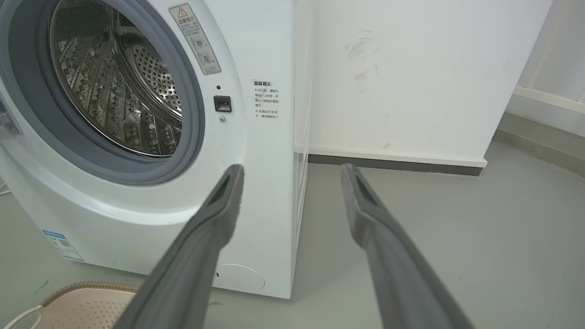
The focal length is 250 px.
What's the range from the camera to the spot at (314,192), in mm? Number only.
906

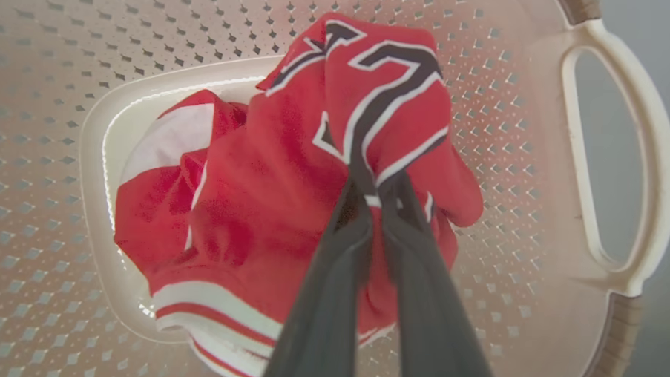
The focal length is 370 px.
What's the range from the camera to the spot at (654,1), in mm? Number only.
291

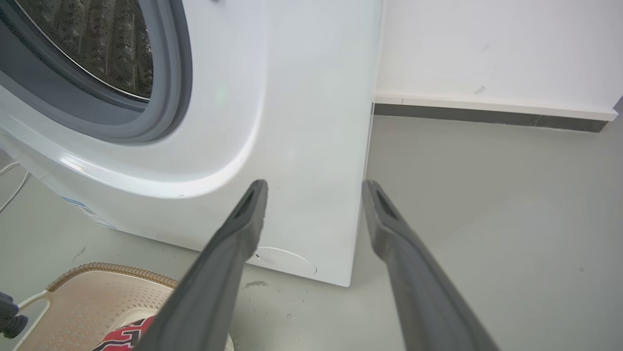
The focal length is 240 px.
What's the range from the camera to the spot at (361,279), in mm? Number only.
461

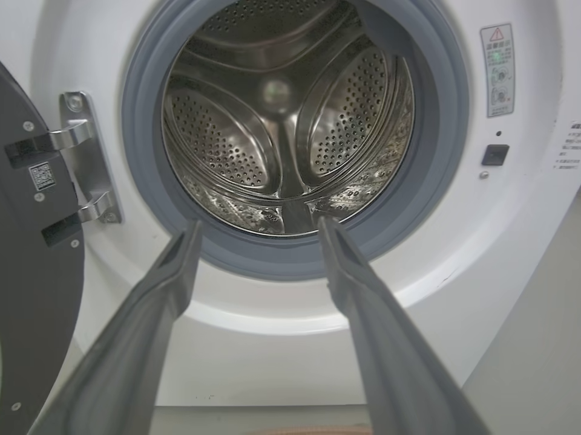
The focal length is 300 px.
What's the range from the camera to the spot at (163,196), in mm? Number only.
318

